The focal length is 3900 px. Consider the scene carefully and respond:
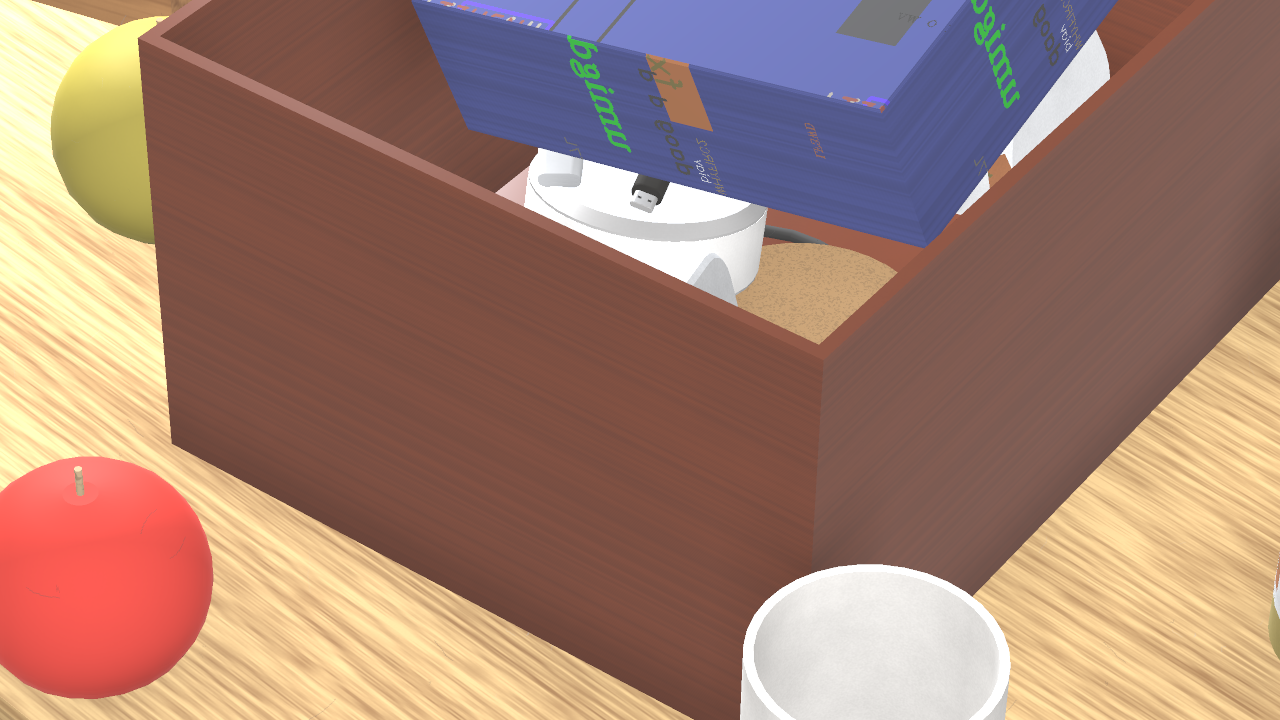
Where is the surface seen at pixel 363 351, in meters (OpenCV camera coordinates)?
(-0.088, -0.003, 1.241)

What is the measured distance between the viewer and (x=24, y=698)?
124.1cm

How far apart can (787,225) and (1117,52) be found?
0.159 metres

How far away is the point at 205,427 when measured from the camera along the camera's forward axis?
1.318 meters

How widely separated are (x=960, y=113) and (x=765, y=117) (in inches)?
2.43

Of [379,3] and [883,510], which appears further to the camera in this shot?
[379,3]

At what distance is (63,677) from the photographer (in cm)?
120.7

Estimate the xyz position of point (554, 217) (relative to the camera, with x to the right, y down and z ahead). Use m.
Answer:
(-0.030, -0.049, 1.347)

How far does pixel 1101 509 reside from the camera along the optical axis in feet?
4.320

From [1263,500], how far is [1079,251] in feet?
0.446

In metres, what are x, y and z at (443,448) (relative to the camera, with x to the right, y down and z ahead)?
(-0.063, 0.028, 1.243)

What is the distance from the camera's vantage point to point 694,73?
4.081 feet

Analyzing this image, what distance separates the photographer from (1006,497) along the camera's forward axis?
1273mm

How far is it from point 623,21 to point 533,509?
0.164 metres

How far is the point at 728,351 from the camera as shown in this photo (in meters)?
1.134

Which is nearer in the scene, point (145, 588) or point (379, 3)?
point (145, 588)

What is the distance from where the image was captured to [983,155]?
4.109 feet

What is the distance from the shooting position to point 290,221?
1.228 m

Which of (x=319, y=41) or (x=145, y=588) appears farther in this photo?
(x=319, y=41)

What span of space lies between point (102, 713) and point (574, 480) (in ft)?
0.557

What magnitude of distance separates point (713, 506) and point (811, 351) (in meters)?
0.082
